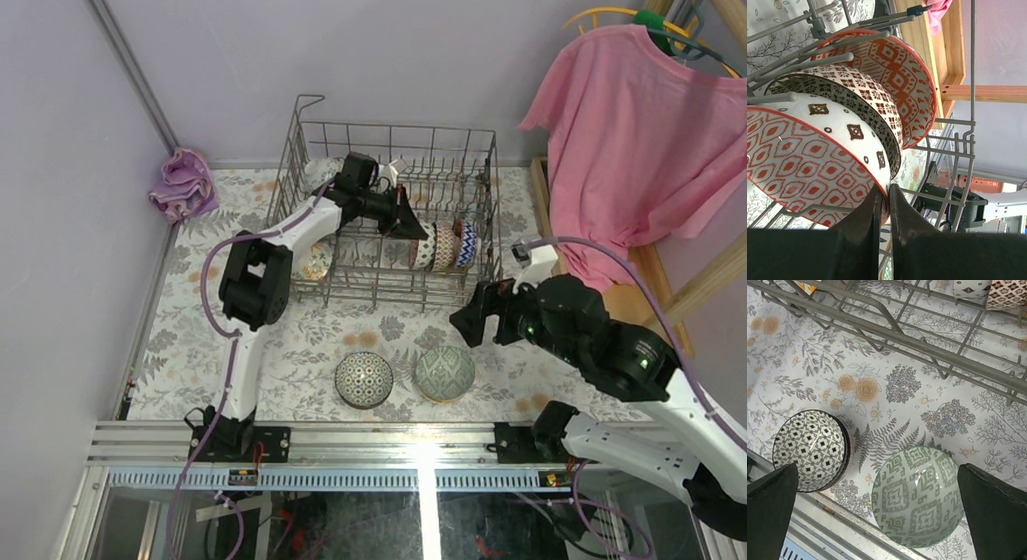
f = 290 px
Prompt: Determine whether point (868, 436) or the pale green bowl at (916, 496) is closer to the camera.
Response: The pale green bowl at (916, 496), I think.

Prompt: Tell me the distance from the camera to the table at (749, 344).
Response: I'd say 0.586 meters.

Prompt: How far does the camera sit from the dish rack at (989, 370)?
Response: Somewhere near 0.264 meters.

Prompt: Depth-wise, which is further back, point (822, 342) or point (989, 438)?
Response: Point (822, 342) lies farther out.

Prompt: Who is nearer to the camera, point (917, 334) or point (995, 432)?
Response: Going with point (995, 432).

